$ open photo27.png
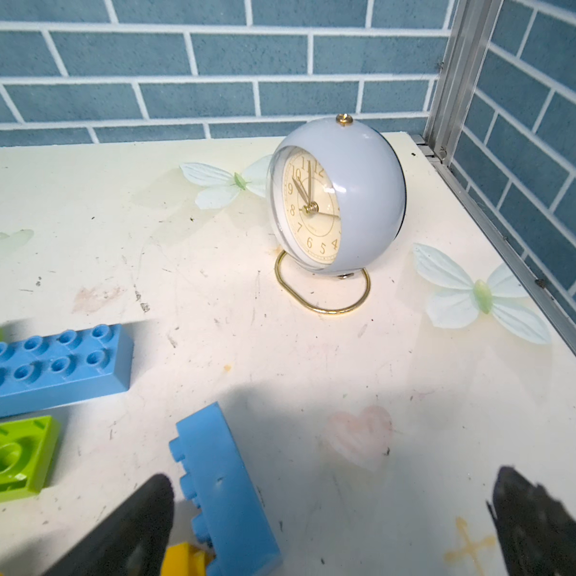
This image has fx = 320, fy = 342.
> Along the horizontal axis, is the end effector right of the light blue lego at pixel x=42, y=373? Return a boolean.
True
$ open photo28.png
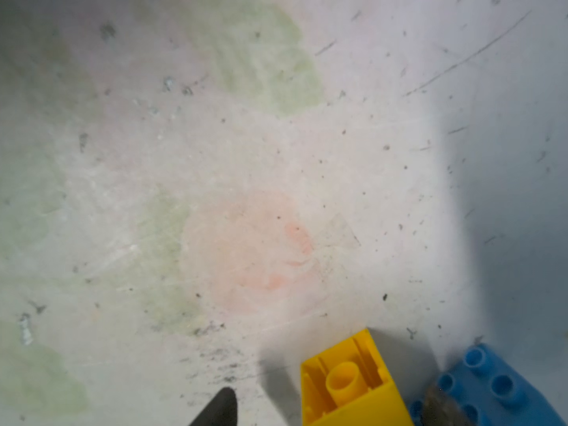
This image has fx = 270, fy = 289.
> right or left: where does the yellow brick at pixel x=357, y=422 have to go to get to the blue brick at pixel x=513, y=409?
right
